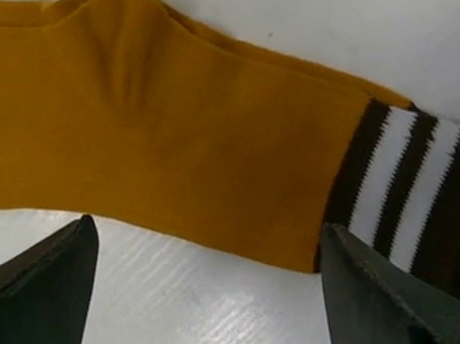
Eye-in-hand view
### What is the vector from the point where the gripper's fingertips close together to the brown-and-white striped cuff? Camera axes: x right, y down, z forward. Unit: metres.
0.087, -0.010, 0.081

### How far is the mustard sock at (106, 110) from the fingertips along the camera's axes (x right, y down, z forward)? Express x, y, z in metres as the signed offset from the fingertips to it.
-0.045, -0.042, 0.084

